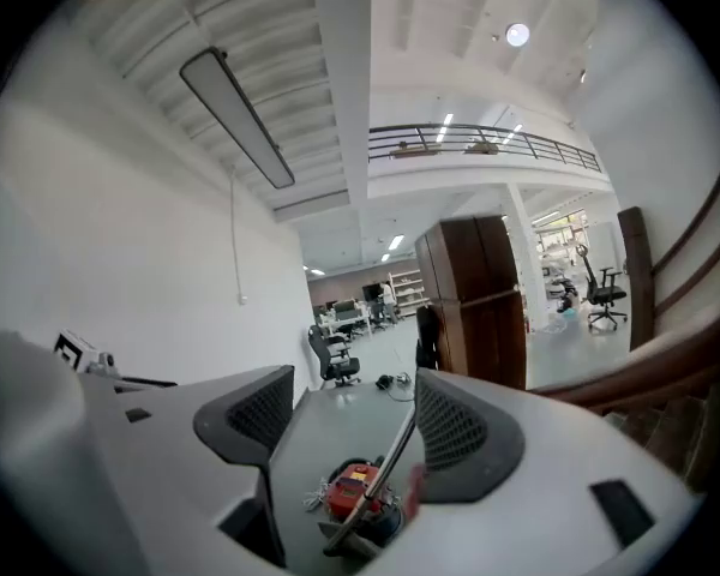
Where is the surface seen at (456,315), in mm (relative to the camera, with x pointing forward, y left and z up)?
(307, -176, -50)

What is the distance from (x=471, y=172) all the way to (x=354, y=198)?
1.798m

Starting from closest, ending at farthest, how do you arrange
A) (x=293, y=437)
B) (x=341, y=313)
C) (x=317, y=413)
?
(x=293, y=437)
(x=317, y=413)
(x=341, y=313)

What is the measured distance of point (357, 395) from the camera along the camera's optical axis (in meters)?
2.019

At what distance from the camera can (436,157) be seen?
2113 mm

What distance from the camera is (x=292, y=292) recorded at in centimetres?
261.8

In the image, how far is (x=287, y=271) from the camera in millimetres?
2578

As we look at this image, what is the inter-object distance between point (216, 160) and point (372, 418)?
2.782 m

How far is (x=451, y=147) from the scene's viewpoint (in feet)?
7.989

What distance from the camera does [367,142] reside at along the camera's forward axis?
1249mm

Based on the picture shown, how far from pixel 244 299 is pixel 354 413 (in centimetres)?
153.6

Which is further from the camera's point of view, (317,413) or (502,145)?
(502,145)

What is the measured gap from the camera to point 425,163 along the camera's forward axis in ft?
6.970

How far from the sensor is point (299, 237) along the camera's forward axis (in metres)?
3.480

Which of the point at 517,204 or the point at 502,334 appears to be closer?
the point at 502,334

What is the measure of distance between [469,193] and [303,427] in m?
3.997

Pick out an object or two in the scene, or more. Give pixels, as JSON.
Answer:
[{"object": "nozzle", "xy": [348, 541]}]

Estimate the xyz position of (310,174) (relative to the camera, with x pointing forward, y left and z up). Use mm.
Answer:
(1809, 564, 1288)
